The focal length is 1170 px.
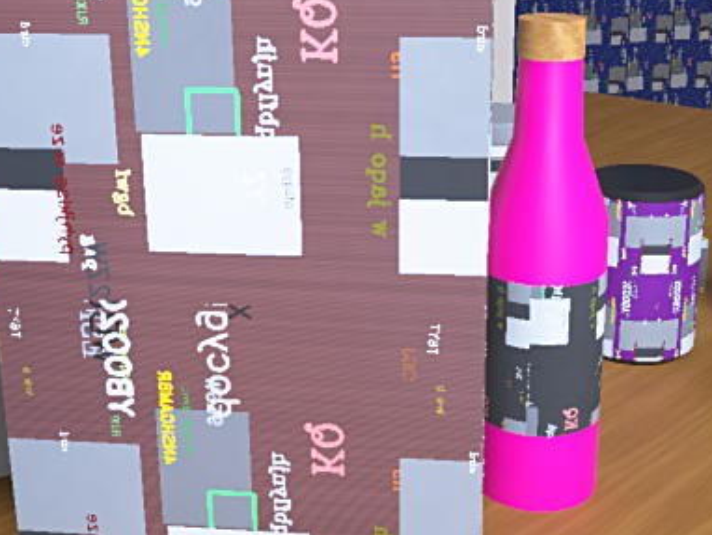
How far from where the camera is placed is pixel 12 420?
46.8 cm

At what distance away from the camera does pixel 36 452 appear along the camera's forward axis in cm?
47.1

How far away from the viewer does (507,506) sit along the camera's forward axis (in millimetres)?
568

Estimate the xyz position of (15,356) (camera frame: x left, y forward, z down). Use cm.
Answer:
(13.2, 45.8, 3.5)

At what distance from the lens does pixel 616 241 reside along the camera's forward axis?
0.69 meters

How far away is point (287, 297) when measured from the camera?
0.43m

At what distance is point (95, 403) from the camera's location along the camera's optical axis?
0.46 m

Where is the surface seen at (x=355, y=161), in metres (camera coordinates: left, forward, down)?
(0.000, 0.413, -0.038)

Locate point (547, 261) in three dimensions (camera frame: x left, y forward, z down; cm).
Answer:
(-8.5, 52.0, -0.3)

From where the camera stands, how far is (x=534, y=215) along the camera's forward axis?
51.7 cm

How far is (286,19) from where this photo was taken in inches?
15.71

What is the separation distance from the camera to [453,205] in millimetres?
414
